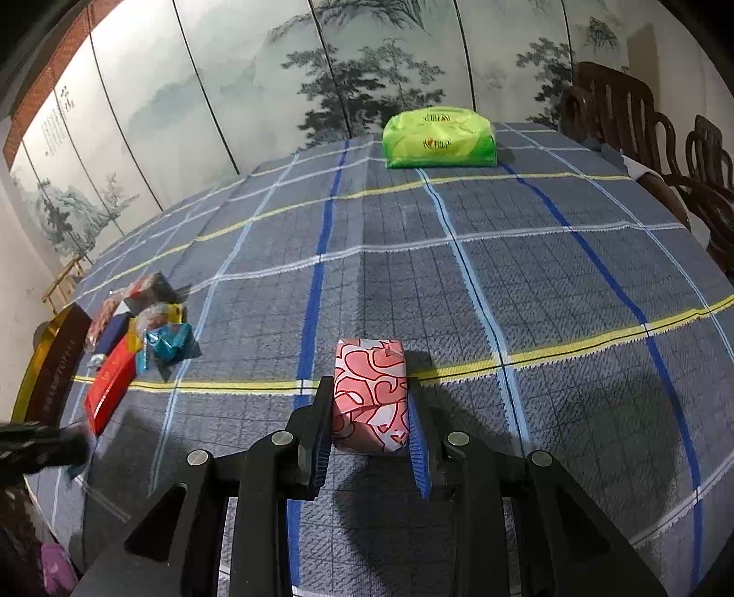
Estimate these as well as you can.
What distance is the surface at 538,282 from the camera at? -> 15.3 centimeters.
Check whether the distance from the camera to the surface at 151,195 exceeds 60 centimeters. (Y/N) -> Y.
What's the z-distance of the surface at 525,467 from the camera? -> 6.3 centimeters.
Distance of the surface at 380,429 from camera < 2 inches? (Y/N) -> N.
